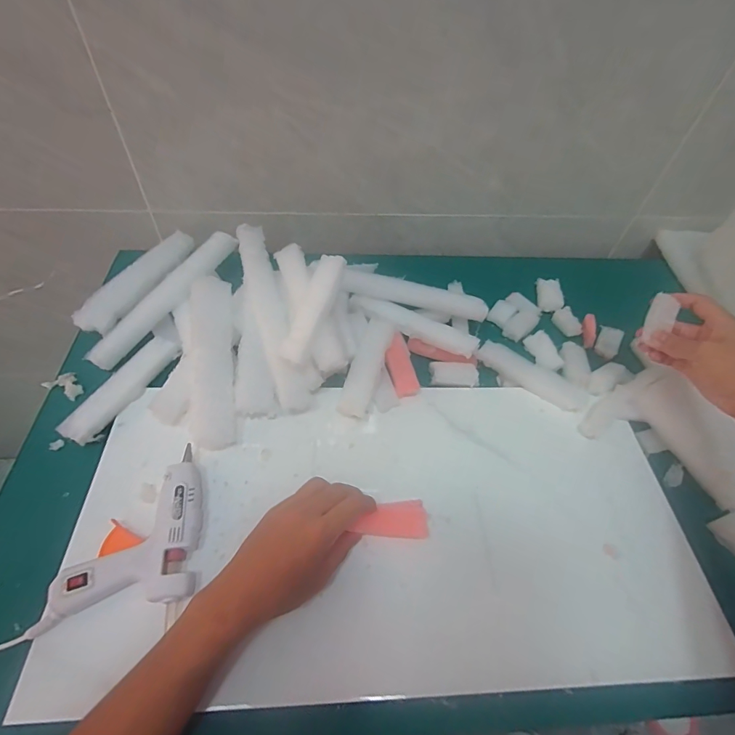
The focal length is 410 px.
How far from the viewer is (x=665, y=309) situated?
17.30 inches

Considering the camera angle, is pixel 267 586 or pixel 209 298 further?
pixel 209 298

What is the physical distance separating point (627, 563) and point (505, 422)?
0.177 metres

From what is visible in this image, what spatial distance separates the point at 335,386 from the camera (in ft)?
1.575

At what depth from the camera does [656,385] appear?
0.487m

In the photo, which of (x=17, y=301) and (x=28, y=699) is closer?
(x=28, y=699)

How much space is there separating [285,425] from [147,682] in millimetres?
244

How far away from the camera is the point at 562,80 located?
54.2cm

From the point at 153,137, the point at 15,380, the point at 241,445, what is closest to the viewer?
the point at 241,445

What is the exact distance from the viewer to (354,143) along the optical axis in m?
0.584

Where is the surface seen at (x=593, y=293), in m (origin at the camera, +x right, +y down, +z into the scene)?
(0.359, -0.117, 0.655)

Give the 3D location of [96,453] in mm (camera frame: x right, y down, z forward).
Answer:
(-286, 91, 435)

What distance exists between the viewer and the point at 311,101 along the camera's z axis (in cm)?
54.2

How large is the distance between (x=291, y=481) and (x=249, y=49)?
0.505m

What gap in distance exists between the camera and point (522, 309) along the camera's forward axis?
610mm

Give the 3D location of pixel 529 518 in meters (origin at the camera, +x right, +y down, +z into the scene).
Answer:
(0.163, 0.153, 0.417)

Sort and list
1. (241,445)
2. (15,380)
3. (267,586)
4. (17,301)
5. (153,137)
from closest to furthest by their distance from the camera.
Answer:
1. (267,586)
2. (241,445)
3. (153,137)
4. (17,301)
5. (15,380)

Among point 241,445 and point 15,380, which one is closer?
point 241,445

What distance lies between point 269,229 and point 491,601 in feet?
1.943

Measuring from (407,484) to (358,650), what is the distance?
6.07 inches

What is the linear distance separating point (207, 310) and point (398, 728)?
435mm

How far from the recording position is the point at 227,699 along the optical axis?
32.0 cm

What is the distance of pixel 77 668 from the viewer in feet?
1.065
